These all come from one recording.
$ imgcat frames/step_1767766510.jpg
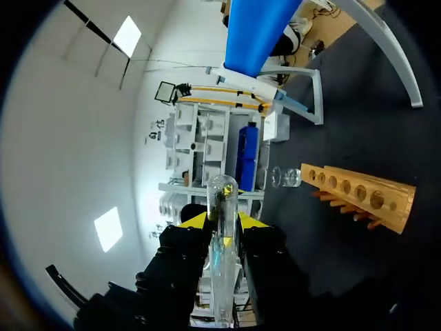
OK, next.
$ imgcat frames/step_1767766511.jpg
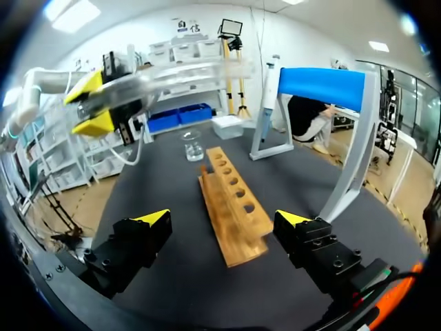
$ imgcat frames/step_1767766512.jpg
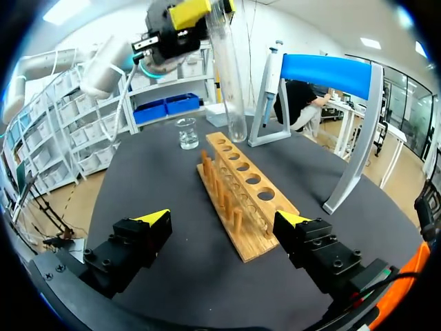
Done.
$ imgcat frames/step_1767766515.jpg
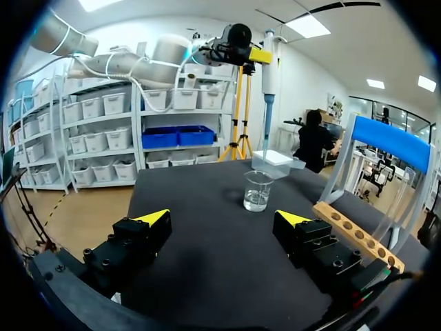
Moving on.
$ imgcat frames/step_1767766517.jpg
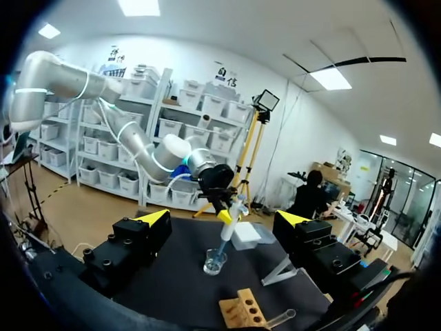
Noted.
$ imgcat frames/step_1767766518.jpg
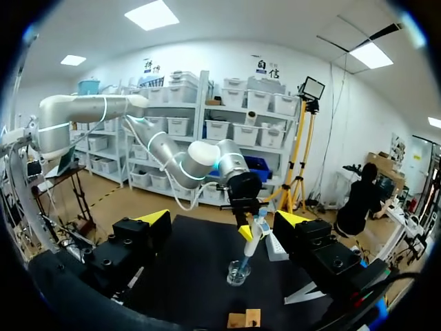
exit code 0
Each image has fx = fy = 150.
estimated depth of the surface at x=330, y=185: 2.2 meters
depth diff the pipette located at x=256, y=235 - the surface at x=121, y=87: -1.4 meters
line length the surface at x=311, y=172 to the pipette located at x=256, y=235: 2.4 meters
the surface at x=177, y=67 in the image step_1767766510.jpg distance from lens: 2.2 meters
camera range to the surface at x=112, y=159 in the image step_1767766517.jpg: 1.5 meters
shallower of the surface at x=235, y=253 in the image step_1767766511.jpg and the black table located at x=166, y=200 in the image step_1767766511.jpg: the surface at x=235, y=253 in the image step_1767766511.jpg
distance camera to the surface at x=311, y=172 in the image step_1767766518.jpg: 2.2 meters
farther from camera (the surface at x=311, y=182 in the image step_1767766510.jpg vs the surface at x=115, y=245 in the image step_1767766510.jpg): the surface at x=115, y=245 in the image step_1767766510.jpg
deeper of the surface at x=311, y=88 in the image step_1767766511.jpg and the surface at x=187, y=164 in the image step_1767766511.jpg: the surface at x=187, y=164 in the image step_1767766511.jpg
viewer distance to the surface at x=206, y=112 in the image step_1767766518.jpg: 1.9 meters
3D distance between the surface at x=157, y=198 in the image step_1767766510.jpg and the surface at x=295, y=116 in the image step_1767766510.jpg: 2.6 meters
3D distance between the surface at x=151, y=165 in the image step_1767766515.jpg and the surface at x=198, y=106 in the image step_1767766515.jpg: 0.9 meters
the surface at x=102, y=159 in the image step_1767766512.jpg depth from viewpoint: 1.6 meters
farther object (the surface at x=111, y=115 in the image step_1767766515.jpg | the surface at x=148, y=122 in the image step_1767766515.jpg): the surface at x=148, y=122 in the image step_1767766515.jpg
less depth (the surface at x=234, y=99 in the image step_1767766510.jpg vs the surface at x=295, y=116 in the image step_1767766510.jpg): the surface at x=295, y=116 in the image step_1767766510.jpg
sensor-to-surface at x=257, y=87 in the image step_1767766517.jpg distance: 2.3 meters
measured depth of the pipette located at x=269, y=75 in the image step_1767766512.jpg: 0.3 meters
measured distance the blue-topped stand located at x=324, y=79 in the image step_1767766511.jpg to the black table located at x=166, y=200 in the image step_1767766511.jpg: 0.4 meters
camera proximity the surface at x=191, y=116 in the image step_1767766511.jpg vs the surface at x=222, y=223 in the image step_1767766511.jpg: the surface at x=222, y=223 in the image step_1767766511.jpg
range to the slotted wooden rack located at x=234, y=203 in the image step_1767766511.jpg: 0.2 meters
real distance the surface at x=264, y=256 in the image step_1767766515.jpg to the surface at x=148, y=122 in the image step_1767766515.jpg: 2.2 meters
